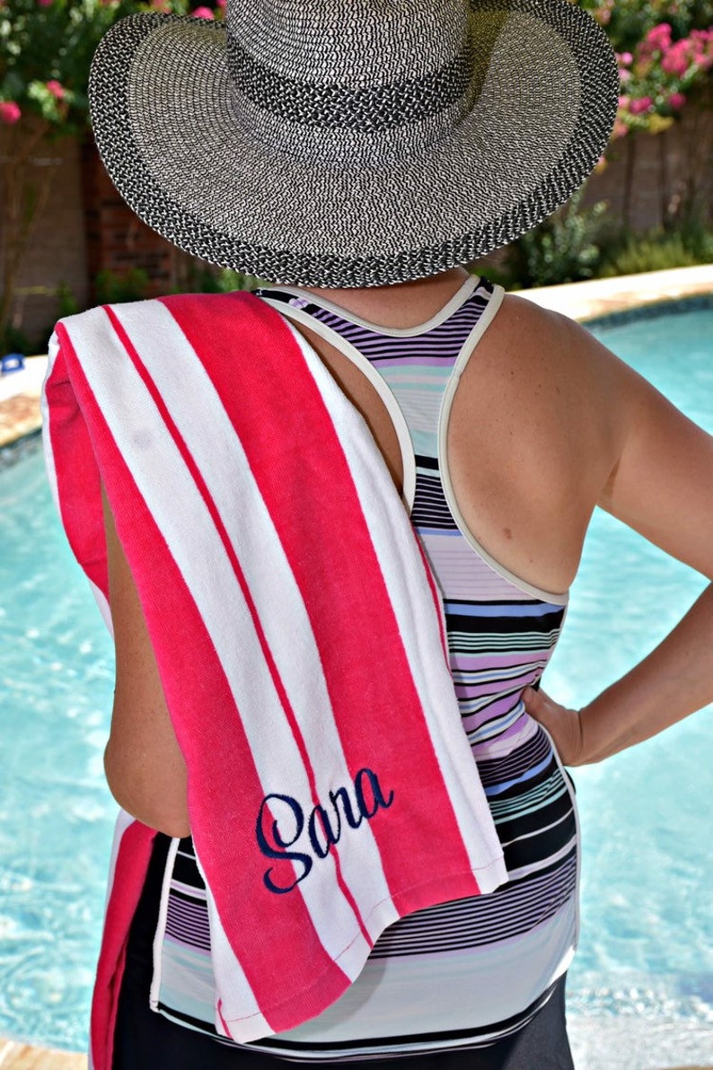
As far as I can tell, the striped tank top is 166 centimetres from the camera.
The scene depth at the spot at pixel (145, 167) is 156 centimetres.
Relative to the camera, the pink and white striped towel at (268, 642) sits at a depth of 147 centimetres.
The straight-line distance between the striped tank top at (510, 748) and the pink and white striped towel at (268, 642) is 29 centimetres.
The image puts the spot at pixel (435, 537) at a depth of 153 centimetres.
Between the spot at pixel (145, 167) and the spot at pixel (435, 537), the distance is 38 centimetres.
